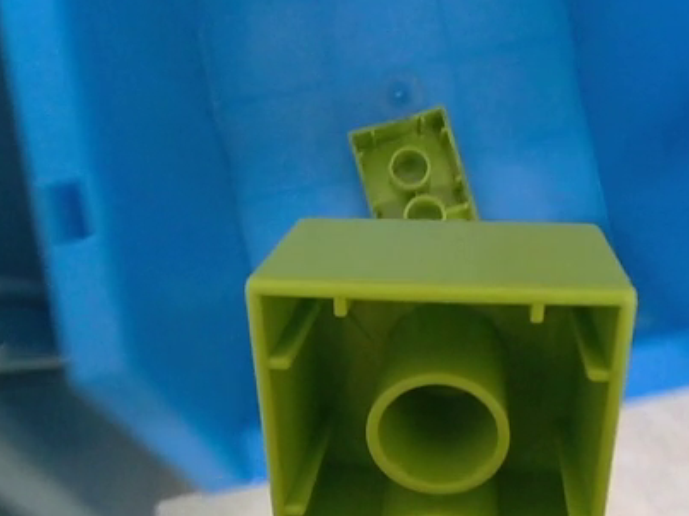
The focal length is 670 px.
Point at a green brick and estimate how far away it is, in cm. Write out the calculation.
Location: (438, 361)
Edge pixels: (270, 472), (607, 472)
Span in pixels = 607 - 270 = 337 px
Actual span ≈ 3.2 cm
Distance from the camera = focal length · actual span / span in pixels = 670 · 3.2 / 337 = 6.4 cm
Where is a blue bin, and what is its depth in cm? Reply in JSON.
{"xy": [648, 74], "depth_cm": 17.9}
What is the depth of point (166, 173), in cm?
17.0
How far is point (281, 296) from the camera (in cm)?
6.2
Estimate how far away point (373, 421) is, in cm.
6.3
